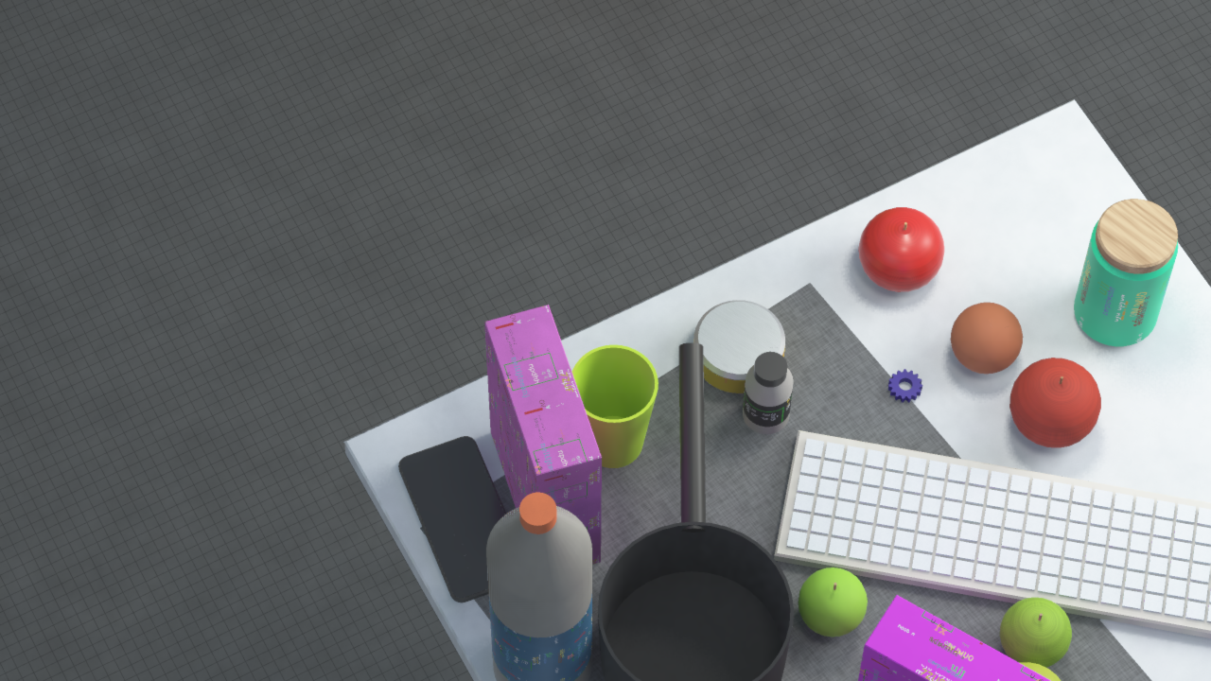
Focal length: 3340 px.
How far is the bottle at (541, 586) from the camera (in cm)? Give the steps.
Actual span ≈ 8.6 cm
Endpoints: (488, 586), (591, 586)
Span in the image = 591 − 488 = 103 px
Depth = focal length × actual span ÷ span in the image = 3340 × 8.6 ÷ 103 = 278.9 cm
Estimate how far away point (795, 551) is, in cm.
301.1
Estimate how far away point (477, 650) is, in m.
2.979
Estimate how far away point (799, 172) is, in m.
4.210
